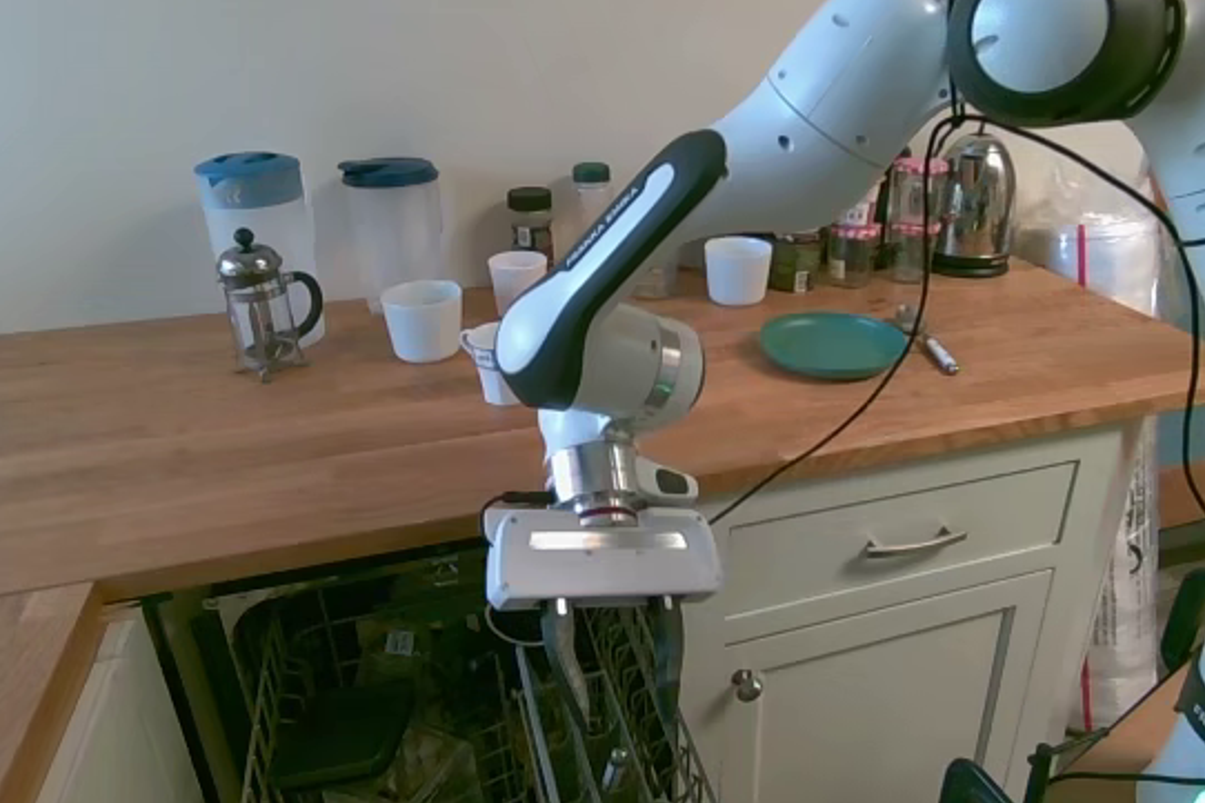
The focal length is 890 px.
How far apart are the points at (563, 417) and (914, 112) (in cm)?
37.8
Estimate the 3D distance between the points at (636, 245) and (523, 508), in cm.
24.2
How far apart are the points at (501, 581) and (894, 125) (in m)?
0.440
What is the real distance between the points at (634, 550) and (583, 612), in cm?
6.9
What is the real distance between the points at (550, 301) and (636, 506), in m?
0.206
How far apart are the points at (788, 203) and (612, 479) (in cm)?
27.2
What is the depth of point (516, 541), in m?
0.705
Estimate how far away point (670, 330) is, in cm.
73.1
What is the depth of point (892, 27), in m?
0.568
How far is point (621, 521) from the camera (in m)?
0.750
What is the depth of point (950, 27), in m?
0.569
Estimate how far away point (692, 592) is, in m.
0.762
